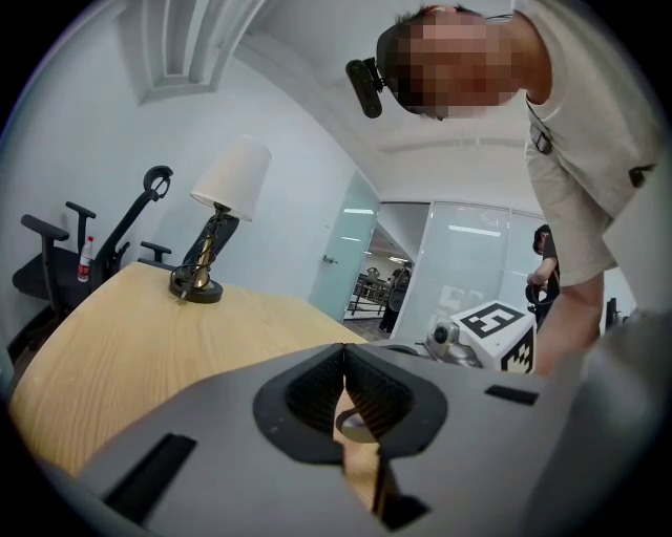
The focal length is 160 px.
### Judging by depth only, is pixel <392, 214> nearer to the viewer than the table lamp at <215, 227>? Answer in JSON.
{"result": false}

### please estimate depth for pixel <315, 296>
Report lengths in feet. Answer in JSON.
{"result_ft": 6.8}

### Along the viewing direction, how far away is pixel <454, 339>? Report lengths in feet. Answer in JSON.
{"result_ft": 0.4}

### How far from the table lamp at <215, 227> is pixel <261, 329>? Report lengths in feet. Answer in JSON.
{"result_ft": 0.8}

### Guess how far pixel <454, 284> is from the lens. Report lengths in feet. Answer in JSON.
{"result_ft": 5.6}

